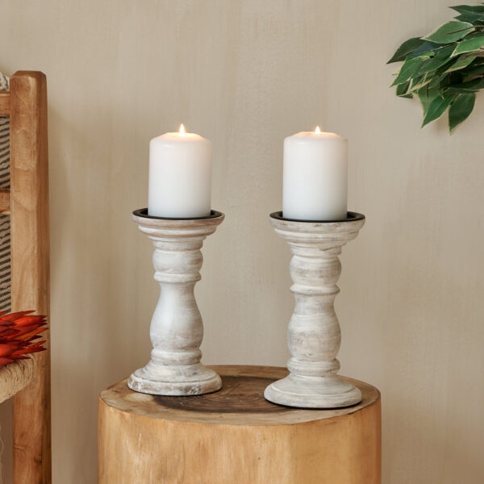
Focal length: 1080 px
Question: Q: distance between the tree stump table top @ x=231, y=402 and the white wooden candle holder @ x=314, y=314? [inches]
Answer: 5.3

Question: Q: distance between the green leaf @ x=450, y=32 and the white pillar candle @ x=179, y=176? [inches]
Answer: 16.1

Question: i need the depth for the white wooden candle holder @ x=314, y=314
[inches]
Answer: 46.7

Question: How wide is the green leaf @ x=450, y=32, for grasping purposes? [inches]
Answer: 1.0

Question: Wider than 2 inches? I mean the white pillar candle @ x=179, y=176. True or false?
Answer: true

